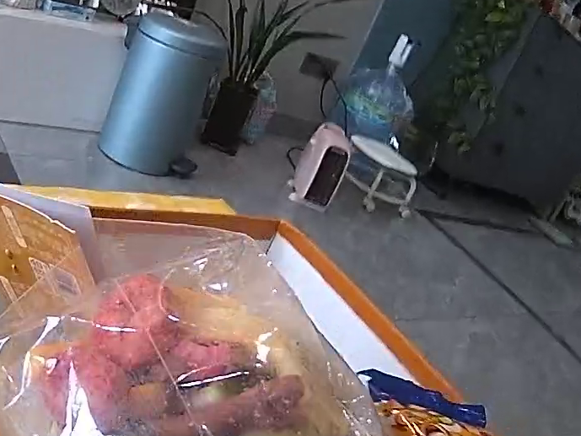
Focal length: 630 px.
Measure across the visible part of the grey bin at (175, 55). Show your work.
True size ≈ 22.6 cm
Edge pixels: (118, 82), (203, 106)
Size in pixels = √((203 - 118)² + (106 - 82)²) = 88 px
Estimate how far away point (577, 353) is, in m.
1.828
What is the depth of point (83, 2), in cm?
157.1
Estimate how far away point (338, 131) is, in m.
1.850
